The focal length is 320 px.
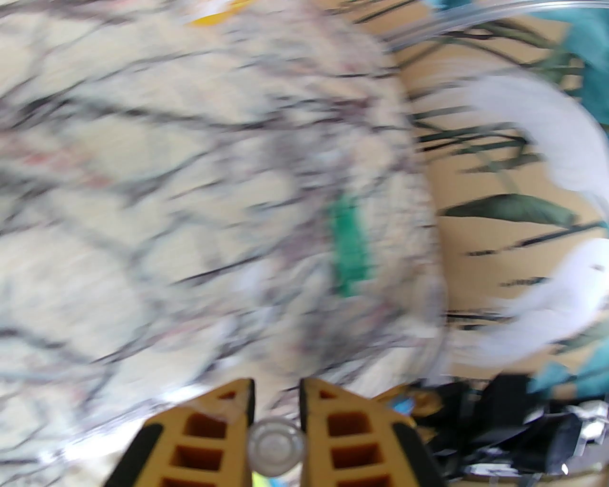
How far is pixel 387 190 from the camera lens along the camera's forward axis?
0.481 meters

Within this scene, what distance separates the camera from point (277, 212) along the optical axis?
302 millimetres

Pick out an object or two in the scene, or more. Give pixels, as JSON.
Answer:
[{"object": "clear round cap", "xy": [276, 447]}]

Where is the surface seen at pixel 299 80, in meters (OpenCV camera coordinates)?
(0.028, -0.185, 0.352)

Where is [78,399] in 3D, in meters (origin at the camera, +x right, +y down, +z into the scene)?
(-0.132, 0.110, 0.155)

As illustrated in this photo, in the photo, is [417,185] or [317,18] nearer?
[317,18]

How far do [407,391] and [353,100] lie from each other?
40.0 cm

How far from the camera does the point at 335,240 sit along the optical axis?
14.30 inches

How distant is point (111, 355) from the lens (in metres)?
0.180

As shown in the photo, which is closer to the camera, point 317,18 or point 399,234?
point 317,18

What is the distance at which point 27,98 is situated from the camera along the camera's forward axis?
0.479 feet

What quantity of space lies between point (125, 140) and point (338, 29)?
0.437 meters

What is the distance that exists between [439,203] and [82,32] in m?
0.731

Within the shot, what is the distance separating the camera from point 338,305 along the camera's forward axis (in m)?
0.356

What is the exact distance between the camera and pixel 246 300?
26.6cm

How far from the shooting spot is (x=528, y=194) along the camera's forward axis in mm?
512

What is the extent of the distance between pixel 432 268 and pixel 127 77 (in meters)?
0.630

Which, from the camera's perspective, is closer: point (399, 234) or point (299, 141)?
point (299, 141)
